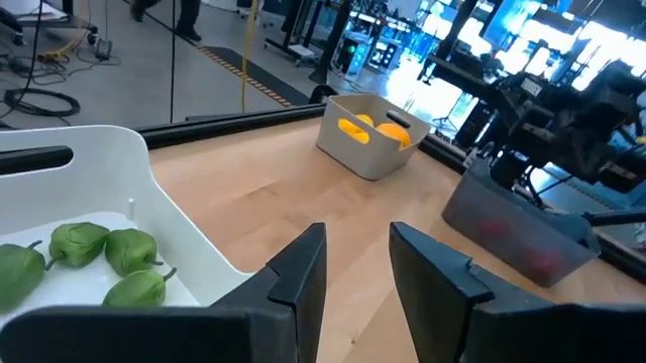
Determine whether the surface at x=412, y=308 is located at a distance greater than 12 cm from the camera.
no
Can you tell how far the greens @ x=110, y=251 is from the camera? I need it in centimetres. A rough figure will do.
about 23 cm
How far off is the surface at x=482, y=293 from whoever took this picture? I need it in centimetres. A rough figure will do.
about 6 cm
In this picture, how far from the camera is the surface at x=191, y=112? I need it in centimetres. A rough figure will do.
about 216 cm
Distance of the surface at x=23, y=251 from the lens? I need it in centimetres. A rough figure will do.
about 20 cm
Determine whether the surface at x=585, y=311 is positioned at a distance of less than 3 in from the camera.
yes
